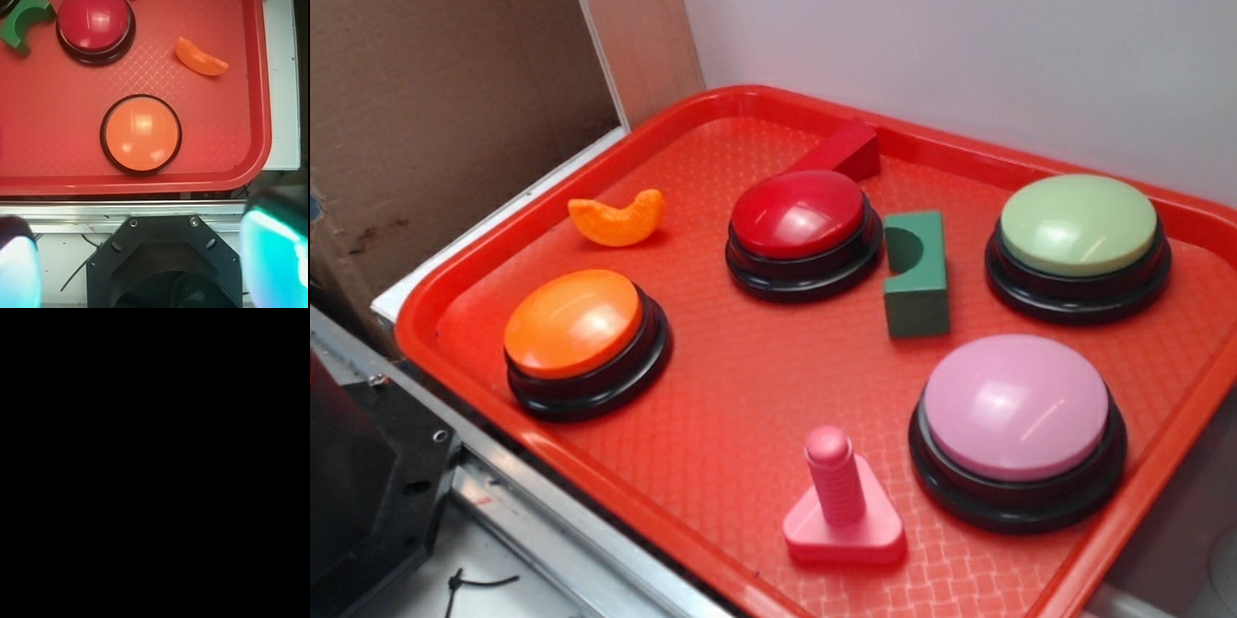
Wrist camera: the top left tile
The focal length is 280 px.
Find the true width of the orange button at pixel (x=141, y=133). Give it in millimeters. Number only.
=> 82
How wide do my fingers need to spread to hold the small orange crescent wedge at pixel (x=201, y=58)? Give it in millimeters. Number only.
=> 24
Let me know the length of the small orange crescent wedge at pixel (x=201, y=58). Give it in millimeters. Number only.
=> 60
